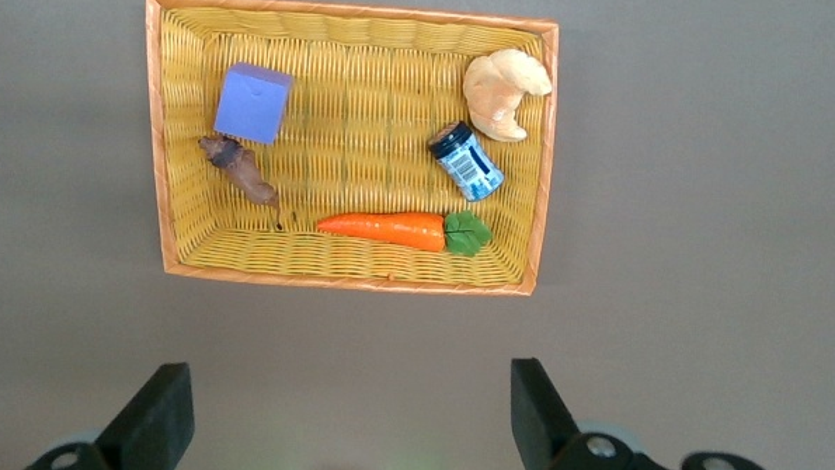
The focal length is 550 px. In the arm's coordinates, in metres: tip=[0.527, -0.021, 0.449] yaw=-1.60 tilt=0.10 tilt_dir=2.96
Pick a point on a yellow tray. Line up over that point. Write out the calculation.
Yellow tray: at (345, 20)
Spot straight below the gripper: (380, 138)
Error right in the image ≈ -0.031 m
Error up in the image ≈ 0.123 m
Image right, in the arm's axes = (cos(yaw), sin(yaw)) = (cos(-1.60), sin(-1.60)) = (-0.029, -1.000)
Image up, in the arm's axes = (-sin(yaw), cos(yaw)) = (1.000, -0.029)
Move = error right × image right + error up × image up = -0.031 × (-0.029, -1.000) + 0.123 × (1.000, -0.029) = (0.124, 0.027) m
New position = tip + move = (0.527, -0.021) + (0.124, 0.027) = (0.651, 0.006) m
Length of the move = √(0.124² + 0.027²) = 0.127 m
Lined up already (within 0.02 m)? 0.127 ≥ 0.02, so no
